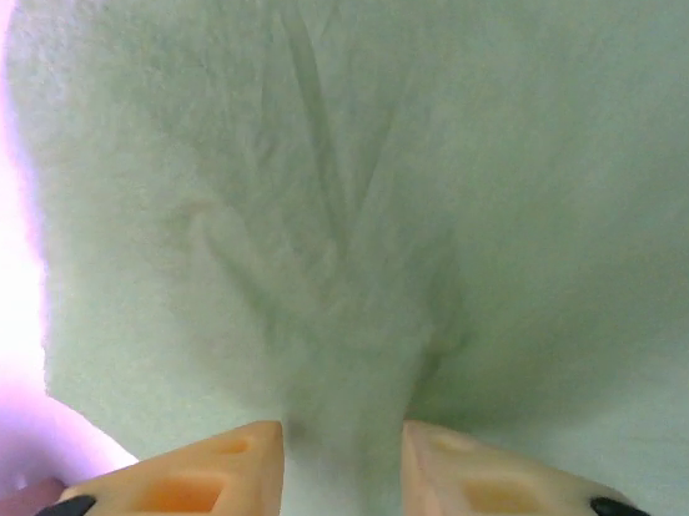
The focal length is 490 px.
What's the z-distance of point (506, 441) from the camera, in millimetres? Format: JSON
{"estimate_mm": 111}
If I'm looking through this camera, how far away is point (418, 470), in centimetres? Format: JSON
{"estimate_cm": 7.9}
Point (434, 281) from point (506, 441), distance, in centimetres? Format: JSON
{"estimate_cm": 4.0}
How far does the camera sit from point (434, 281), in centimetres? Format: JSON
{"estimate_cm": 11.0}
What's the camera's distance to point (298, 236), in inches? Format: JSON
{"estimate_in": 4.5}
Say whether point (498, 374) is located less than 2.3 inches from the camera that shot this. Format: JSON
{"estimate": false}
